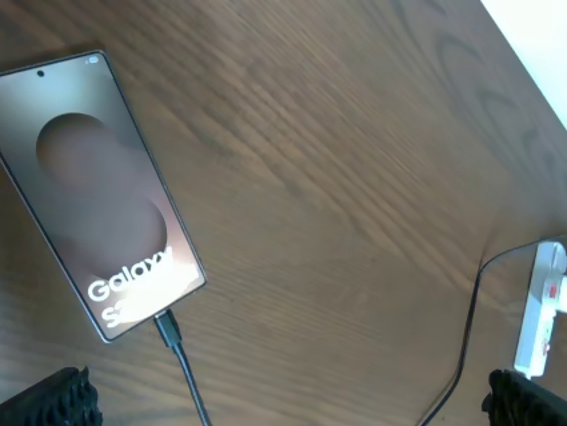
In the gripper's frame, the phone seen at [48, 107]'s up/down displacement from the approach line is 1.3 inches up.
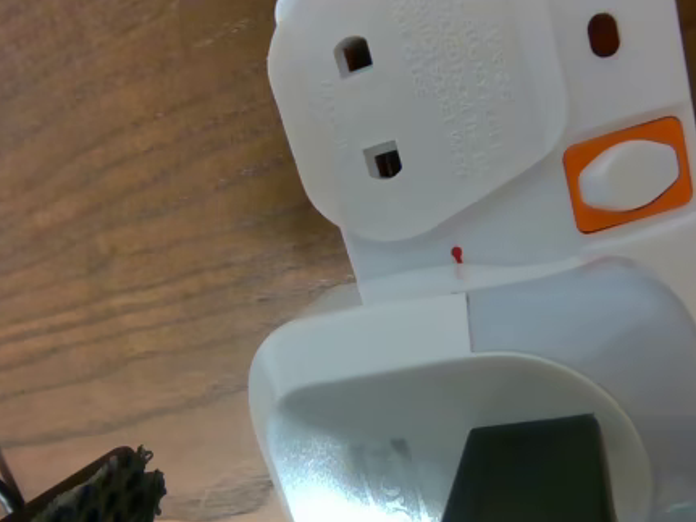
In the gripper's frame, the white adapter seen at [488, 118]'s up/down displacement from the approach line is 2.4 inches up.
